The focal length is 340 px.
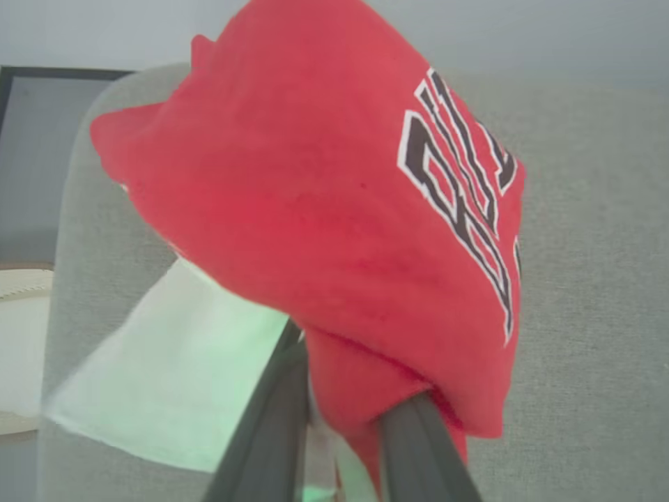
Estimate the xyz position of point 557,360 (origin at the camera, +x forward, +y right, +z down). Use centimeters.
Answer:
(25.2, 16.7, 8.2)

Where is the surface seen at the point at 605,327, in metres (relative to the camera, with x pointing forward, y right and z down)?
(0.256, 0.209, 0.059)

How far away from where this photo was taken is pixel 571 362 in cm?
25.2

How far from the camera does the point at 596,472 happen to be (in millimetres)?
243

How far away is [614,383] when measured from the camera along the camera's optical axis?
0.250 m

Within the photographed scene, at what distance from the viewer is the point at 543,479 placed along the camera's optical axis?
0.243 m

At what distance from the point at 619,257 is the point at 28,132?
913 millimetres

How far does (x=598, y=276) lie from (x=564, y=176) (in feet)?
0.283

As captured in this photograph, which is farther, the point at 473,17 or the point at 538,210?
the point at 473,17

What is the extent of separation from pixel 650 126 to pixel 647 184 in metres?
0.060

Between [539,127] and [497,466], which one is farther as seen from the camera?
[539,127]

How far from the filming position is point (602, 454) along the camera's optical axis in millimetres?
244

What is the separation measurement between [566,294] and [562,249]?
35 millimetres

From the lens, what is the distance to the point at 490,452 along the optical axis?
9.60 inches

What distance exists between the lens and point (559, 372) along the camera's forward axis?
9.88 inches

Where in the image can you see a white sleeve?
[171,369]

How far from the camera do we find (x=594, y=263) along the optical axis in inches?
10.41
